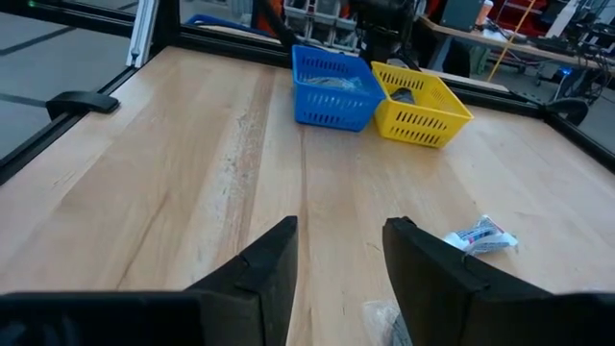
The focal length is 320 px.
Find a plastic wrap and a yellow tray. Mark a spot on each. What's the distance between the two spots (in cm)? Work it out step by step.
Plastic wrap: at (382, 320), depth ≈ 20.7 cm
Yellow tray: at (426, 123), depth ≈ 38.9 cm
Difference across the image ≈ 18.5 cm
Depth difference = 38.9 - 20.7 = 18.2 cm
Straight-line distance = sqrt(difference across the image^2 + depth difference^2) = sqrt(18.5^2 + 18.2^2) = 26.0 cm
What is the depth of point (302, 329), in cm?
19.2
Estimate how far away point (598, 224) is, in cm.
35.6
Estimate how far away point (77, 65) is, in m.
1.81
